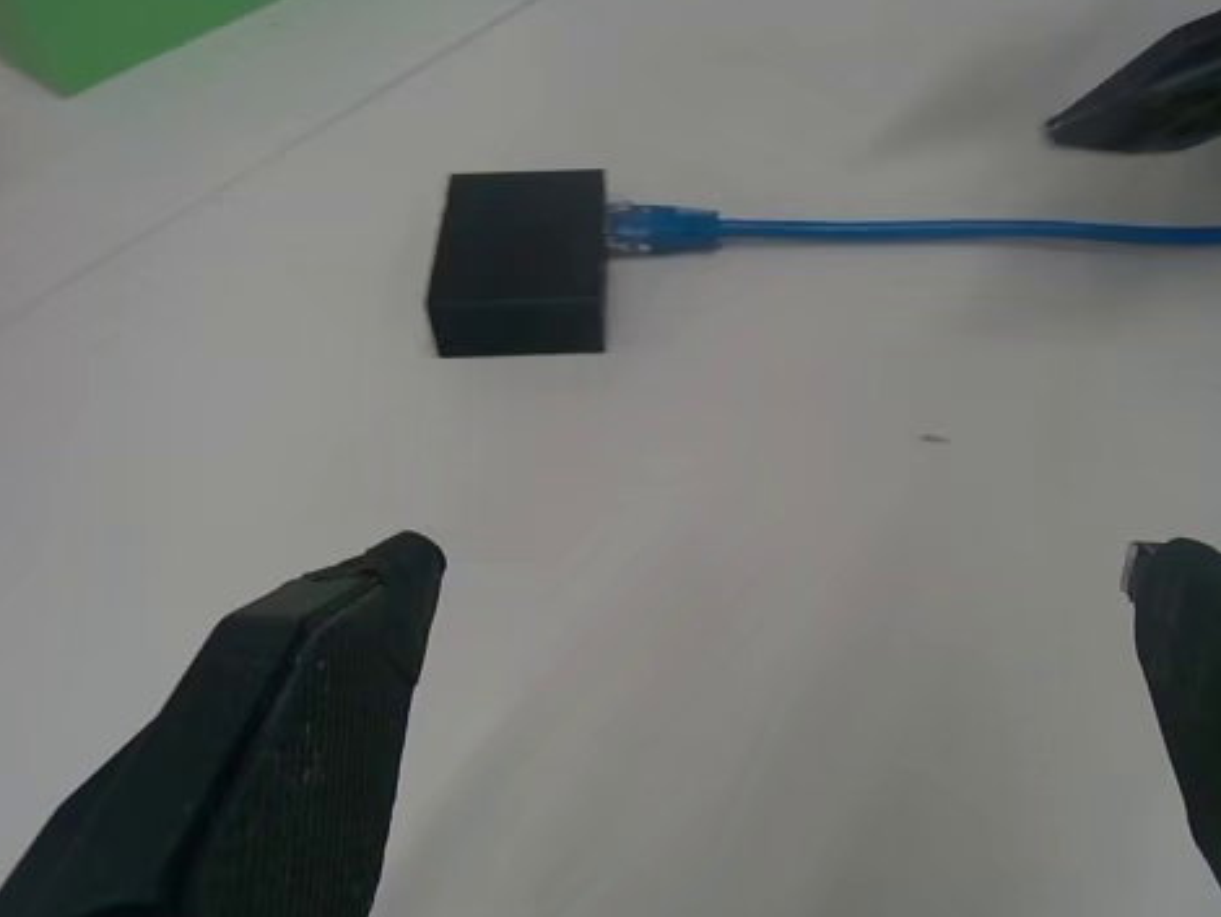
Edge to edge, how wide is the small black box at (520, 276)? Roughly is fine. Say it as you would aloud. forty-four millimetres
Depth of the small black box at (520, 276) from the viewer? Roughly is fine. Say it as you would aloud. two hundred fifty-five millimetres
